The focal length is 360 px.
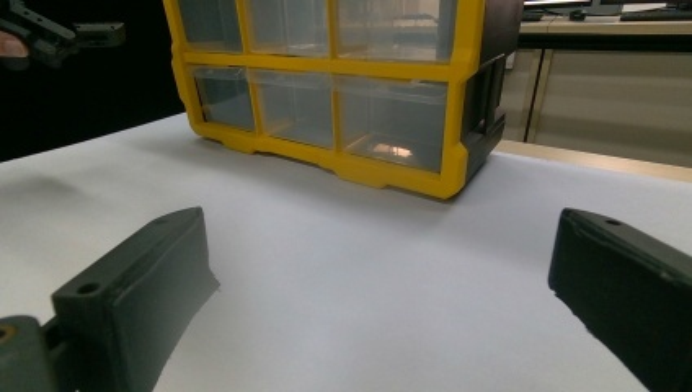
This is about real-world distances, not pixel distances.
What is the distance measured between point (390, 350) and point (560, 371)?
0.086m

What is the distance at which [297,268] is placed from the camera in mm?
256

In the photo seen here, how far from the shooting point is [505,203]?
32.5 cm

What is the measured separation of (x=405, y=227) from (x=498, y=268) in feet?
0.261

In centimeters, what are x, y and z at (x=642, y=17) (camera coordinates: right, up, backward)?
(94.5, 56.8, -112.4)

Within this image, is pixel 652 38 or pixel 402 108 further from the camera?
pixel 652 38

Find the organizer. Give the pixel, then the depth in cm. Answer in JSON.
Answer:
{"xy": [343, 80], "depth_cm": 33.5}

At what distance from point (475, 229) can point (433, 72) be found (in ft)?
0.431

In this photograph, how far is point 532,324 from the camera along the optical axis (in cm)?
20.5

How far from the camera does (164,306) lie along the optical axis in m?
0.070

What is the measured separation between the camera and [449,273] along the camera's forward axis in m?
0.246

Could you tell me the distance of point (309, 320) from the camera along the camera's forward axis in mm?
213

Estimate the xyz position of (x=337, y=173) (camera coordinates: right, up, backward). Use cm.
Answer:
(-0.9, 2.3, -38.2)

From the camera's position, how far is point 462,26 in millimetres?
260

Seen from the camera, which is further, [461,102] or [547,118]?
[547,118]

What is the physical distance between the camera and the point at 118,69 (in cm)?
88.6

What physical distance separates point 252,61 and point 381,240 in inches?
9.89

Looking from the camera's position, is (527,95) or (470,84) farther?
(527,95)
